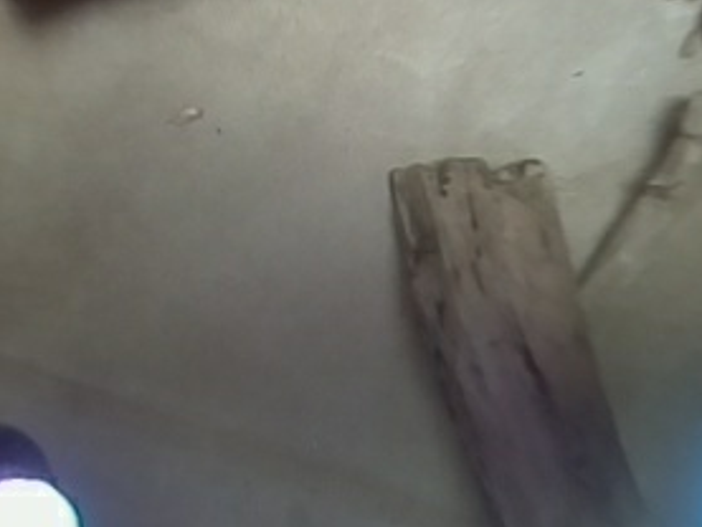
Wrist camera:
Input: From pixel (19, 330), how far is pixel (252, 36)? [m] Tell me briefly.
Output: Estimated: 0.06 meters.
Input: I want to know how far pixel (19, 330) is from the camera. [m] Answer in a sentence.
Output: The depth is 0.13 meters.
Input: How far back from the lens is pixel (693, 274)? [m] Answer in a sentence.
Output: It's 0.13 meters away.
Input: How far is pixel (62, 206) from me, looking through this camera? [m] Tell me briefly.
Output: Estimated at 0.12 meters.
